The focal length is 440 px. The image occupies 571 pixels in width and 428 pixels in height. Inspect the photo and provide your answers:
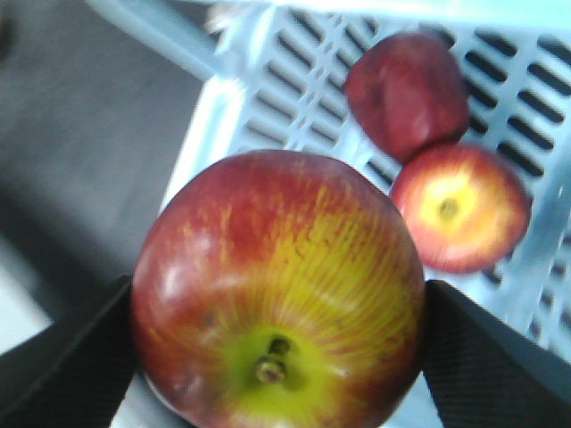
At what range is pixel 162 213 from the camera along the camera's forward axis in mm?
105

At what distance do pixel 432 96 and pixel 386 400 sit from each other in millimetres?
212

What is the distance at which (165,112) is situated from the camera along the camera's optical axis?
45.0 cm

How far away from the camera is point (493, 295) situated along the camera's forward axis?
0.30m

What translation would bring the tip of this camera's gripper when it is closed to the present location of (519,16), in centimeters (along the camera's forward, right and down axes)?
(4.1, 8.6, -9.6)

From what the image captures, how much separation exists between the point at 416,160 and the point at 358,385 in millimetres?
200

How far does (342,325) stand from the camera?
0.288ft

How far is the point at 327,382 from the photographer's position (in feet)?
0.30

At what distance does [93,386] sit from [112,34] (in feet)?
1.61

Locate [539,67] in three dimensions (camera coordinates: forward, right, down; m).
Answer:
(0.305, 0.176, -0.090)

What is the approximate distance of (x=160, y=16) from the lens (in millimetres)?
172

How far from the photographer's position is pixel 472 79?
321mm

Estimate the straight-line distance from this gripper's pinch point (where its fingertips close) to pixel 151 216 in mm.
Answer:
347

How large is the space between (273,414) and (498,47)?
311 millimetres

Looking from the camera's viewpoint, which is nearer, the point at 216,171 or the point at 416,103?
the point at 216,171

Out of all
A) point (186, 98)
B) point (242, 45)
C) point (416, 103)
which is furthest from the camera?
point (186, 98)

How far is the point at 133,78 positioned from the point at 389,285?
1.478 ft

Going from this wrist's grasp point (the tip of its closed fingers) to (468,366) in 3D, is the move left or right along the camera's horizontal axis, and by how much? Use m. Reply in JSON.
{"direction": "right", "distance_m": 0.039}

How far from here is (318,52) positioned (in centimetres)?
27.5

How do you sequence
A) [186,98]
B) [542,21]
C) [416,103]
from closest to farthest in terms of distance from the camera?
[542,21]
[416,103]
[186,98]

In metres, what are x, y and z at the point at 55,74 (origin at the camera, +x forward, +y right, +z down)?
(0.536, -0.270, -0.149)

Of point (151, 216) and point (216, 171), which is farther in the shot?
point (151, 216)

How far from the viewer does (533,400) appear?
0.231ft

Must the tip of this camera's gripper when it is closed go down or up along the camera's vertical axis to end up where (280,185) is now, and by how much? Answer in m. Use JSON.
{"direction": "up", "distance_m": 0.033}

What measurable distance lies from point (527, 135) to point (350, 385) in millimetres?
272

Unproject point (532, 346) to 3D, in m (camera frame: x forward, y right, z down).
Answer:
(0.085, 0.048, 0.028)

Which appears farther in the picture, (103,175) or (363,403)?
(103,175)
